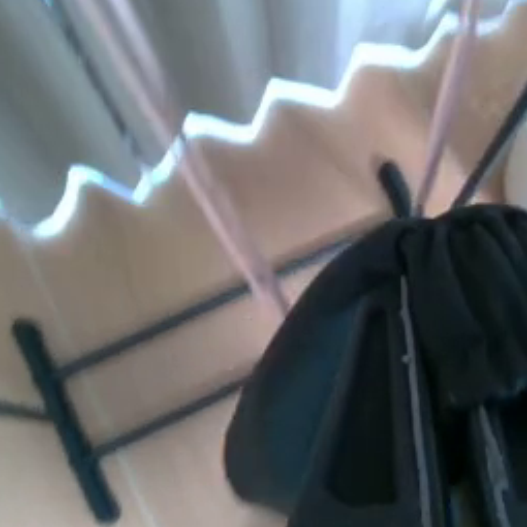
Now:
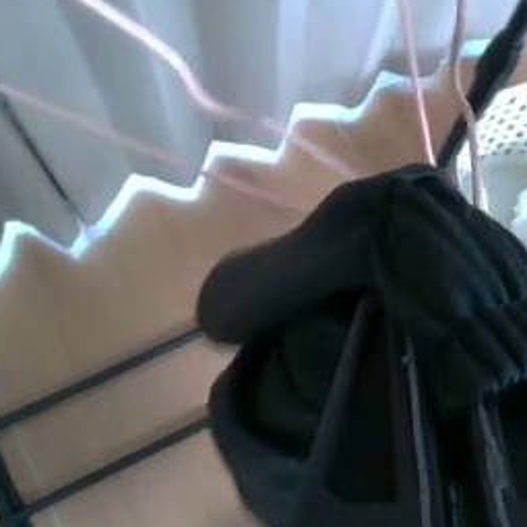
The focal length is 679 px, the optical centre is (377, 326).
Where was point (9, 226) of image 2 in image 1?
[74, 170]
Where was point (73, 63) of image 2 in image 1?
[139, 2]
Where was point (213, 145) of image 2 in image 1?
[271, 85]
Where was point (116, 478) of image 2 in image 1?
[180, 424]
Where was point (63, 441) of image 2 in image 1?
[128, 386]
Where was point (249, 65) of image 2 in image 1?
[313, 4]
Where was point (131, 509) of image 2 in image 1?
[195, 454]
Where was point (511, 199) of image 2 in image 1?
out of view
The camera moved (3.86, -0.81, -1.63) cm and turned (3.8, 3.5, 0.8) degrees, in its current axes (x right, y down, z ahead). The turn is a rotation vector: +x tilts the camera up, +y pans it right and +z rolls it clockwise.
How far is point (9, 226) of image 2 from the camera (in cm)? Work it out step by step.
Match in image 1: (74, 170)
Lens distortion: small
Without the rotation = (74, 170) rotated by (-3.8, -3.5, -0.8) degrees = (25, 217)
Shift in x = 25 − 9 = 16 px
Pixels from centre = 25 − 377 = -352 px
Depth = (focal length × move right − pixels from centre × move ahead) / shift = (679 × 3.86 − (-352) × (-1.63)) / 16 = (2620.94 − 573.76) / 16 = 2047.18 / 16 = 127.9 cm
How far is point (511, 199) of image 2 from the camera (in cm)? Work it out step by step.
Match in image 1: out of view, so can't triangulate
Estimated depth ≈ 146.1 cm
